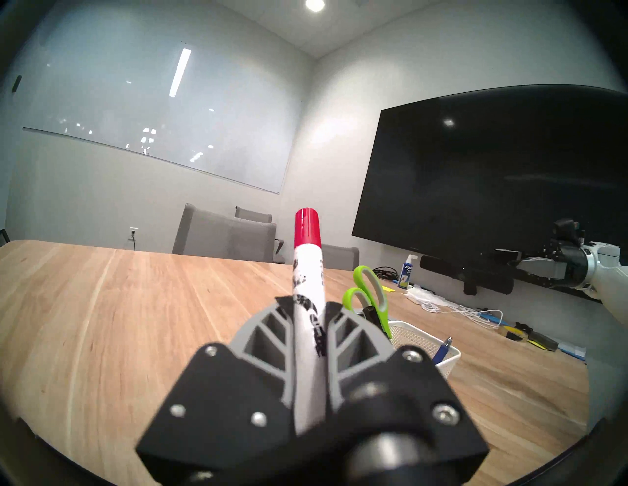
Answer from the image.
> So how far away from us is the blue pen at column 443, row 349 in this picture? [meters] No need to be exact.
0.27 meters
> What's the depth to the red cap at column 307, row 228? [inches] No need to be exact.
6 inches
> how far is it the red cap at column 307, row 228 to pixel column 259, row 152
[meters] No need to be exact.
2.75 meters
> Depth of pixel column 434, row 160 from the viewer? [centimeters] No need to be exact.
130 centimeters
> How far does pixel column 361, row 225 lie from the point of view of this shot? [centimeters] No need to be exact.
166 centimeters
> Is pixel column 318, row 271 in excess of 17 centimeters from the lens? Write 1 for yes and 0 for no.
0
